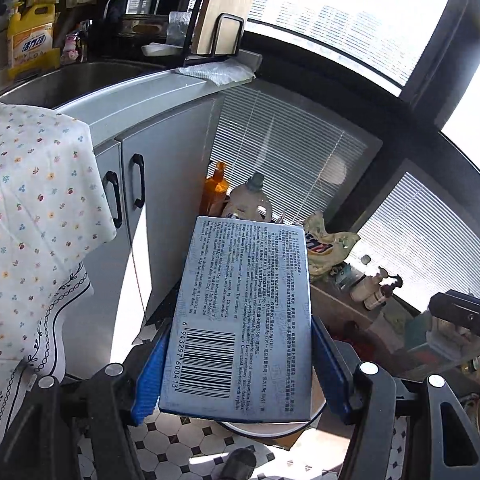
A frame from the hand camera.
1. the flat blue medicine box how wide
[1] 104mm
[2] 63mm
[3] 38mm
2
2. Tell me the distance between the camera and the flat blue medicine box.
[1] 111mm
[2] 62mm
1
